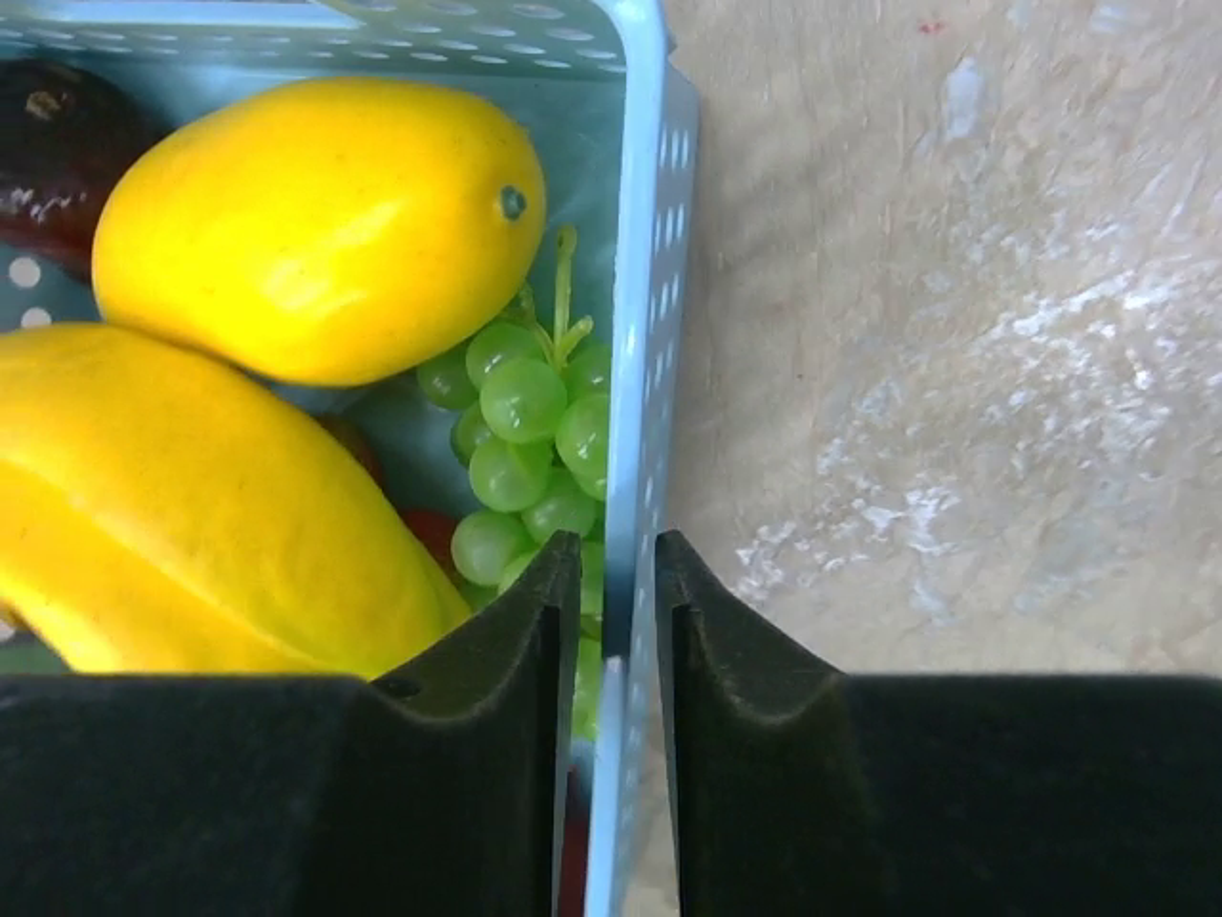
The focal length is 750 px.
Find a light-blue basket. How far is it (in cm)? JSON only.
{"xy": [646, 287], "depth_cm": 11.9}
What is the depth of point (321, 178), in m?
0.149
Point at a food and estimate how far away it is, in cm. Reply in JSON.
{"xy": [316, 220], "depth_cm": 14.9}
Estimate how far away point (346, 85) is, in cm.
15.4
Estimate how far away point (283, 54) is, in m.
0.176
